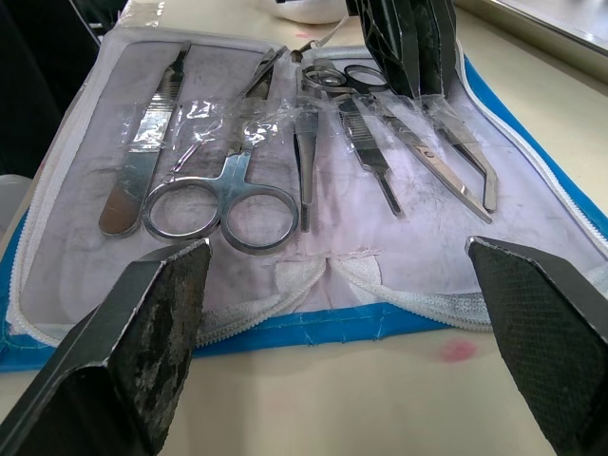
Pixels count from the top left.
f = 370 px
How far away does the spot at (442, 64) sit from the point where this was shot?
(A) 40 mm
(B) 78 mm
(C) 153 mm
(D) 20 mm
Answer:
C
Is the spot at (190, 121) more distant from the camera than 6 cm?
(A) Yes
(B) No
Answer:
A
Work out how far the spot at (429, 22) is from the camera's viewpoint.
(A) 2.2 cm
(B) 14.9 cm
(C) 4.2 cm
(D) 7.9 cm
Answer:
B
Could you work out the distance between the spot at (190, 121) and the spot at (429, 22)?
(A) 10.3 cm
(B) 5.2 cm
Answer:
A
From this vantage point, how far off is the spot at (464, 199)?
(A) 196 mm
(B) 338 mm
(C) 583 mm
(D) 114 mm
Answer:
D
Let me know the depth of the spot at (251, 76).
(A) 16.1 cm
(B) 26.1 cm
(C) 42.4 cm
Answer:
A
